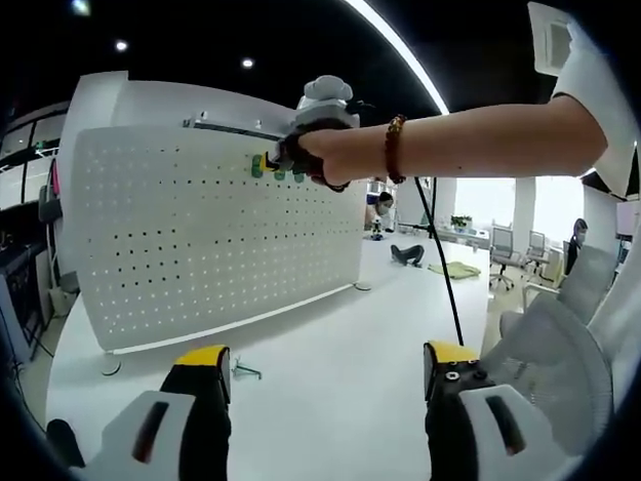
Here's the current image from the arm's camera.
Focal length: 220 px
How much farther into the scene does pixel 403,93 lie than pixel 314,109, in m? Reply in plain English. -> By about 2.635m.
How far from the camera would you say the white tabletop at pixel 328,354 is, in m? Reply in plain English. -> Roughly 0.343m.
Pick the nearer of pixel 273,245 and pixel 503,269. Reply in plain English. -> Pixel 273,245 is nearer.
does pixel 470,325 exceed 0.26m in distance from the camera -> yes
